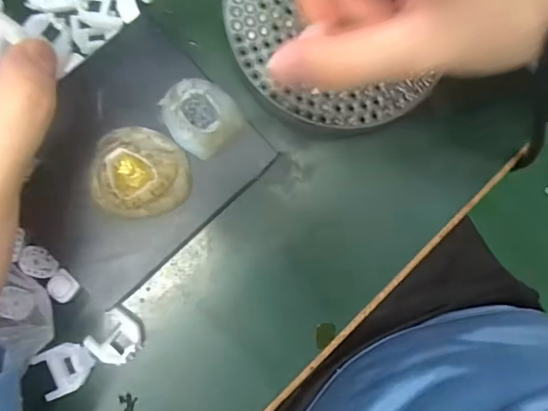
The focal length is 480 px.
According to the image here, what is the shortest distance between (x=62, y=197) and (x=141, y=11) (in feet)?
0.319

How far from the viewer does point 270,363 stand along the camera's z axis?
0.365 meters

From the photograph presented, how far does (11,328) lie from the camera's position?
212mm

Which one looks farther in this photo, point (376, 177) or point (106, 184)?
point (376, 177)

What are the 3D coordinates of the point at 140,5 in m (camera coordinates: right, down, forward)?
(-0.066, -0.100, 0.241)

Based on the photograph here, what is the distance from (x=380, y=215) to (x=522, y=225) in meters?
0.797

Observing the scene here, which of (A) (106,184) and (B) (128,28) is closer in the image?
(A) (106,184)

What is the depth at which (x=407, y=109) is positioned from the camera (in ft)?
0.786

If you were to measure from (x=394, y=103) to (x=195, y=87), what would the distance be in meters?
0.099

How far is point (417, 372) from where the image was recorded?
0.339 metres

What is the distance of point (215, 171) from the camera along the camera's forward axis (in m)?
0.332

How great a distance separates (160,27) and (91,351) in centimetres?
15.6

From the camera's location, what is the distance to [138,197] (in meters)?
0.210

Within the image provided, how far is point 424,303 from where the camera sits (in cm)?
43.3

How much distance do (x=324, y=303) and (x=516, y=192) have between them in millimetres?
828

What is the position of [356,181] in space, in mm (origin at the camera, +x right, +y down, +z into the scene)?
(71, -21, 405)

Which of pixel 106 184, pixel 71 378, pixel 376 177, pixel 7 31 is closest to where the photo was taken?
pixel 7 31

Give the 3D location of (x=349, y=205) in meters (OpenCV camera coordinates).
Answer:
(0.065, 0.000, 0.408)

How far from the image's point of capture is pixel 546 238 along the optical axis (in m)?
1.064

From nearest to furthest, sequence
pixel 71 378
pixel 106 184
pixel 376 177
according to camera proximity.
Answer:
pixel 106 184, pixel 71 378, pixel 376 177

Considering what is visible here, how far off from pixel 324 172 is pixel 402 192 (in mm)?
71

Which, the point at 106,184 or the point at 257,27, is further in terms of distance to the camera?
the point at 257,27

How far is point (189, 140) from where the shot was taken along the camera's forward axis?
0.219 meters
